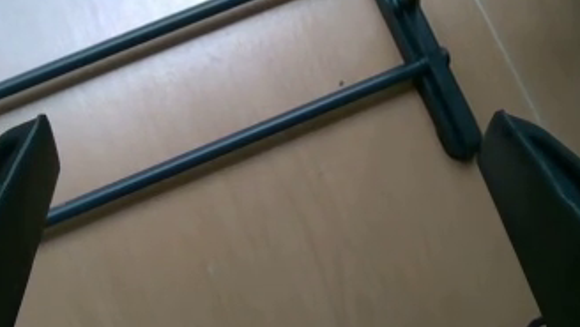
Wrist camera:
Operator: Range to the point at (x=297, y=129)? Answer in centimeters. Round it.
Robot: 68 cm
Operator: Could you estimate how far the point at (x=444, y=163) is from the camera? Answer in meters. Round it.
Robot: 0.69 m
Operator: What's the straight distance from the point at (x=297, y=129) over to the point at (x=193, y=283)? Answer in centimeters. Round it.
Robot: 21 cm
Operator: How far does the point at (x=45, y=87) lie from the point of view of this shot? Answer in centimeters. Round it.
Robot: 65 cm
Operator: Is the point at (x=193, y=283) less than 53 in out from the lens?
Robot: Yes
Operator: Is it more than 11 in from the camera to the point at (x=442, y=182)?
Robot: Yes
